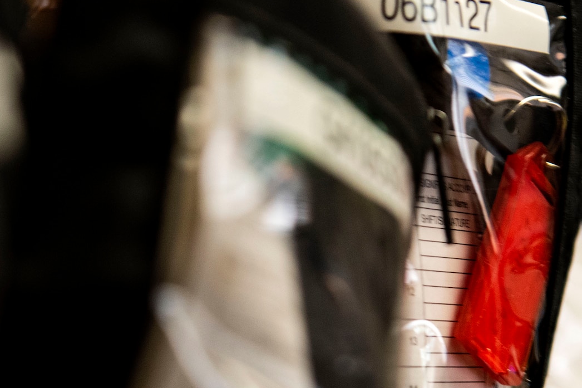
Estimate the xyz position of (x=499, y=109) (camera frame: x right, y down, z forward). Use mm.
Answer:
(96, -39, 377)

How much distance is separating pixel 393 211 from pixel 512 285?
0.10 metres

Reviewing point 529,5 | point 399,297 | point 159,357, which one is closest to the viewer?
point 159,357

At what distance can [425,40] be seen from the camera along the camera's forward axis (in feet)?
1.19

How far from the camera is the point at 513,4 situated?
0.38m

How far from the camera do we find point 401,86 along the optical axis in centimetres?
32

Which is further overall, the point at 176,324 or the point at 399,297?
the point at 399,297

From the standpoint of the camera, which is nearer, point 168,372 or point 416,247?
point 168,372

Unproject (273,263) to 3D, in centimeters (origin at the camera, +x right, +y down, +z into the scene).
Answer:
(-1, 2, 25)

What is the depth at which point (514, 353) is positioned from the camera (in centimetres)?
38

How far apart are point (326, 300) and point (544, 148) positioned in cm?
18

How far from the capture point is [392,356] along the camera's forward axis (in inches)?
12.2

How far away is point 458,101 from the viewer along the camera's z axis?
0.37 metres

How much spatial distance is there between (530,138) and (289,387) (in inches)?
7.9

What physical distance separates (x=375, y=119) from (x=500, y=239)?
0.11 m

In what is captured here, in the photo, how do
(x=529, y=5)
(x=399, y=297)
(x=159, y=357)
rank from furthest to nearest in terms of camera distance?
(x=529, y=5) > (x=399, y=297) > (x=159, y=357)

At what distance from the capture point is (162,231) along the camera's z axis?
226 mm

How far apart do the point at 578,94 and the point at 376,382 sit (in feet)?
0.66

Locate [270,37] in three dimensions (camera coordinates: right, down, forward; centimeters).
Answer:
(-1, -5, 25)

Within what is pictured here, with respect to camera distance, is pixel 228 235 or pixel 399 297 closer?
pixel 228 235

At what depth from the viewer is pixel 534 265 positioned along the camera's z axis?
389 mm

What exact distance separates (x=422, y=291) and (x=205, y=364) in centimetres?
15

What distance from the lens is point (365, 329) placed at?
0.28m
